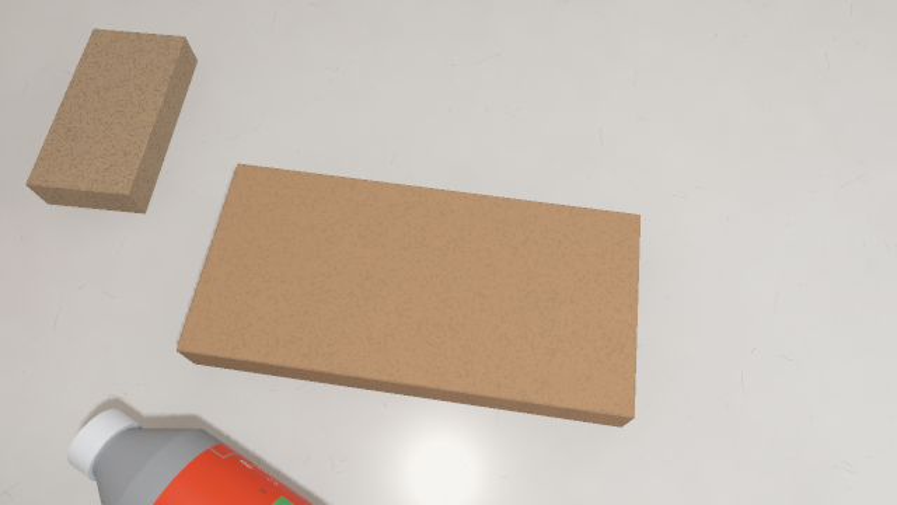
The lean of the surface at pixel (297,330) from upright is 90 degrees.
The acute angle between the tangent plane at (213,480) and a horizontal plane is 34 degrees.
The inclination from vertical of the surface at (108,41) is 90 degrees.
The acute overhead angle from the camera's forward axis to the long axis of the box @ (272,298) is 81 degrees.
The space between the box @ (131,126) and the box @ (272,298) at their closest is 2 in.
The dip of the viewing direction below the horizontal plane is 66 degrees.
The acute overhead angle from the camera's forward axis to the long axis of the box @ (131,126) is 7 degrees.
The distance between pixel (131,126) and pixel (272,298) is 6 in.
